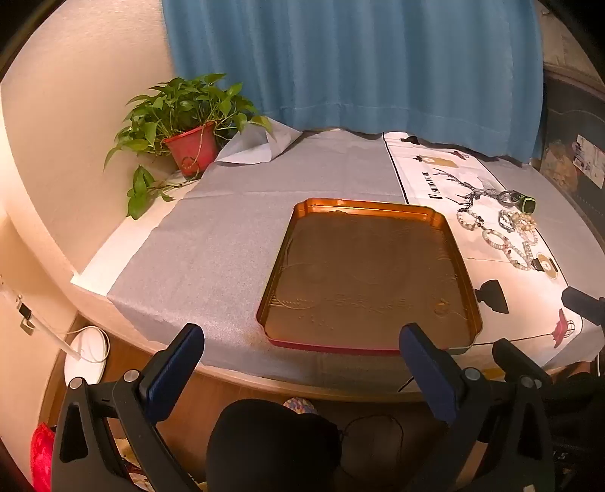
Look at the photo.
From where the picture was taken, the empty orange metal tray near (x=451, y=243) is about 29 centimetres away.
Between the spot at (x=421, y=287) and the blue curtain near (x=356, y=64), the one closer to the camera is the spot at (x=421, y=287).
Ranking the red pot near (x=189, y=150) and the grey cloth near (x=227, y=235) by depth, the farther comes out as the red pot.
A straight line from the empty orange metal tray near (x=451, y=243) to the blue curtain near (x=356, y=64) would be 59 centimetres long.
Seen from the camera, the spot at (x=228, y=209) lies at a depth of 44 centimetres.
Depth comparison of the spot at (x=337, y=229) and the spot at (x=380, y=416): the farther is the spot at (x=380, y=416).
